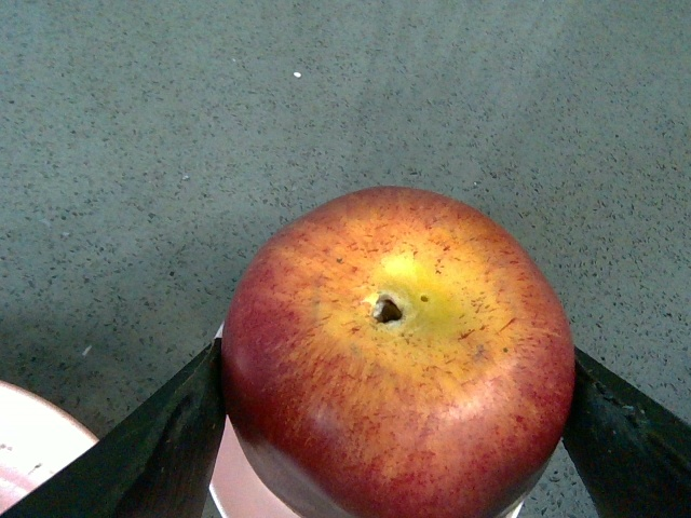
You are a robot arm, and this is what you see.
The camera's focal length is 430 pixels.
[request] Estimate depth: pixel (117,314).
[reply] In camera coordinates, pixel (117,314) has a depth of 0.194 m.
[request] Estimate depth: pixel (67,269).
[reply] In camera coordinates, pixel (67,269) has a depth of 0.201 m.
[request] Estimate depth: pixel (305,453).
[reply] In camera coordinates, pixel (305,453) has a depth of 0.070 m.
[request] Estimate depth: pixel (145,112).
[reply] In camera coordinates, pixel (145,112) has a depth of 0.256 m.
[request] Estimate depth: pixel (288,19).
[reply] In camera coordinates, pixel (288,19) has a depth of 0.318 m.
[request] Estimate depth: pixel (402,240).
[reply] In camera coordinates, pixel (402,240) has a depth of 0.082 m.
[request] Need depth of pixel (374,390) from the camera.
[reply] In this image, the depth of pixel (374,390) is roughly 0.069 m.
